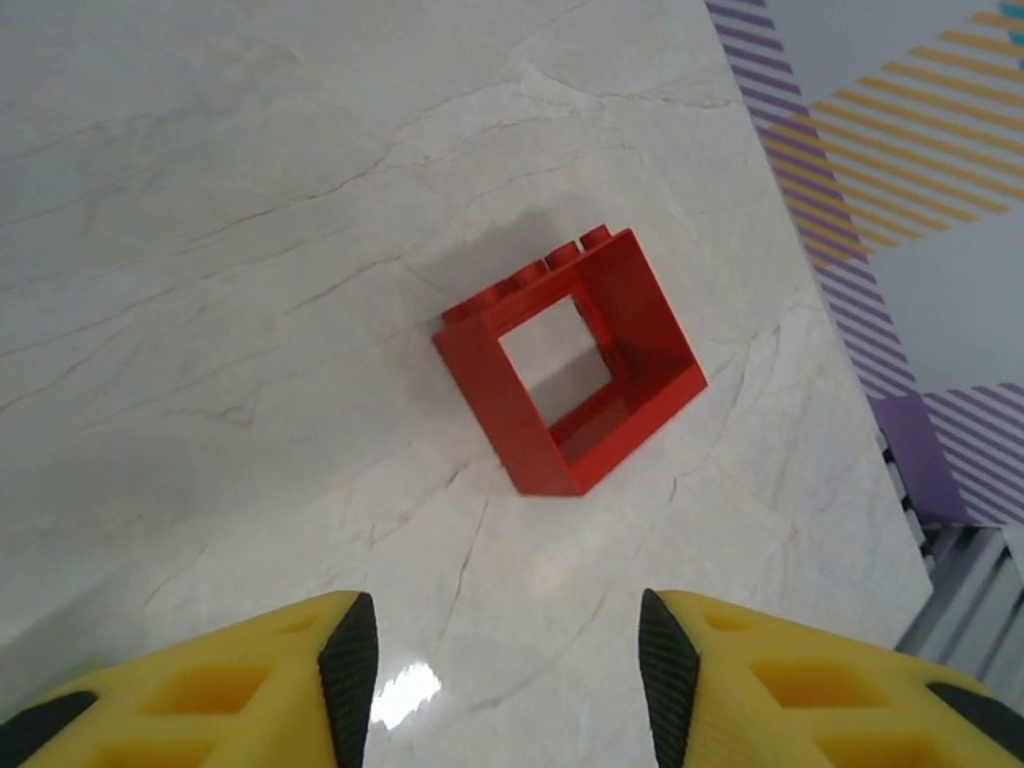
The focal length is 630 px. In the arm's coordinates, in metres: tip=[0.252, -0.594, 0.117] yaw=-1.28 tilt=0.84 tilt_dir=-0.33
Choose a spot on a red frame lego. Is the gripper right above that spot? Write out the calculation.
Red frame lego: pixel (568, 360)
Spot straight below the gripper: (325, 576)
Gap right in the picture ≈ 0.080 m
Gap up in the picture ≈ 0.067 m
Picture right, in the arm's axes = (cos(yaw), sin(yaw)) = (cos(-1.28), sin(-1.28)) = (0.287, -0.958)
Picture up, in the arm's axes = (-sin(yaw), cos(yaw)) = (0.958, 0.287)
Move = gap right × picture right + gap up × picture up = 0.080 × (0.287, -0.958) + 0.067 × (0.958, 0.287) = (0.087, -0.057) m
Target = tip + move = (0.252, -0.594) + (0.087, -0.057) = (0.339, -0.651) m
Length of the move = √(0.087² + (-0.057)²) = 0.104 m
Lined up (within 0.02 m)? 0.104 ≥ 0.02, so no
